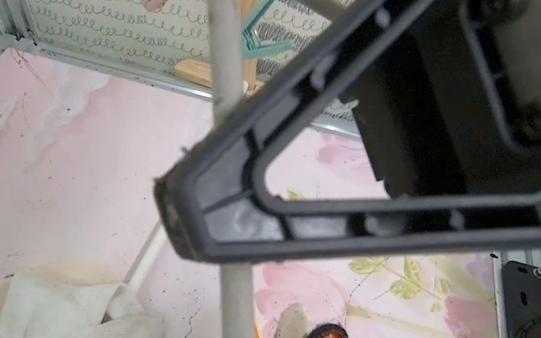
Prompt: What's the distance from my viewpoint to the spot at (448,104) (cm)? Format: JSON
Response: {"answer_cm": 9.3}

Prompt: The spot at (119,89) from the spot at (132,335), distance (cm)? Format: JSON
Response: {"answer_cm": 35.1}

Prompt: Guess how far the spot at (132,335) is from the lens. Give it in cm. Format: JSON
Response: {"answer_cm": 36.1}

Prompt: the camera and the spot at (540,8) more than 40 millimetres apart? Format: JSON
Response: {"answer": true}

